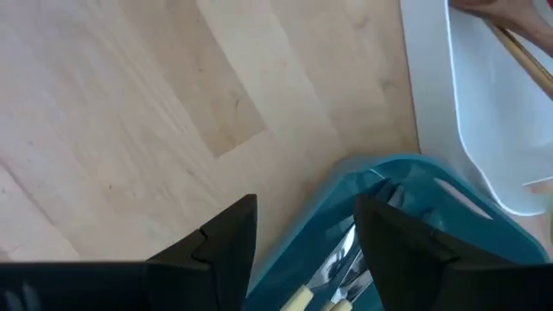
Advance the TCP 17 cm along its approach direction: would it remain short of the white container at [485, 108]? No.
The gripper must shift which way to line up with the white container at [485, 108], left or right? Right.
